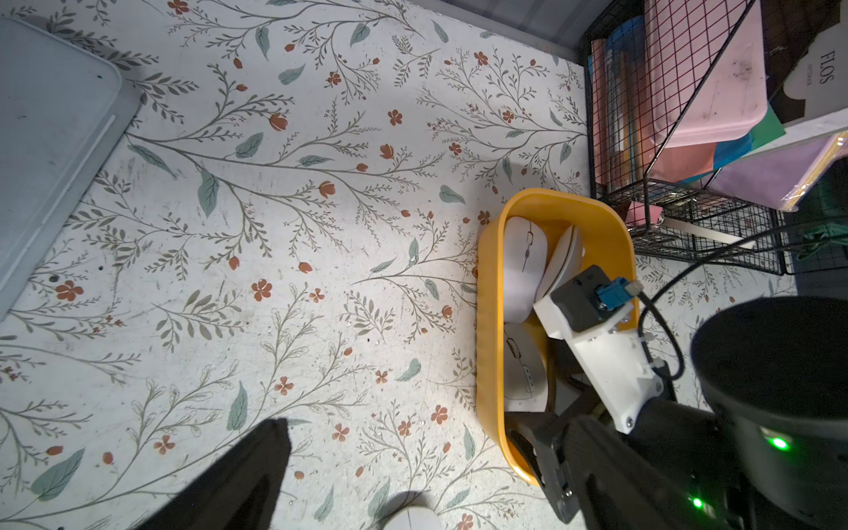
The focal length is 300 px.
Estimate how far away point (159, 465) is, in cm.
22.0
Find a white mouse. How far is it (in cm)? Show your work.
Location: (525, 241)
Edges: (525, 219), (525, 319)
Size in the image = 319 − 219 = 100 px
Physical size ≈ 9.7 cm
Depth = focal length × physical size ÷ size in the image = 300 × 9.7 ÷ 100 = 29.1 cm
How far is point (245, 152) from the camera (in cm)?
27.1
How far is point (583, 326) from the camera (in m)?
0.192
